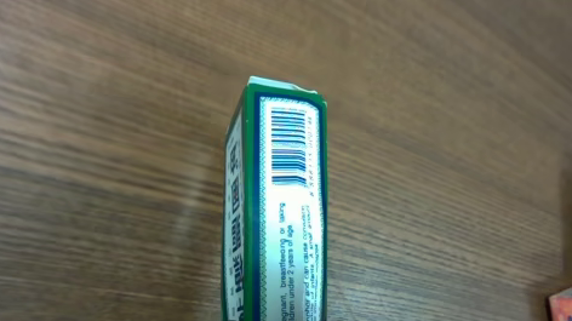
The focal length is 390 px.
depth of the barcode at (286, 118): 0.089m
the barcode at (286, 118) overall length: 0.018m
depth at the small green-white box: 0.083m
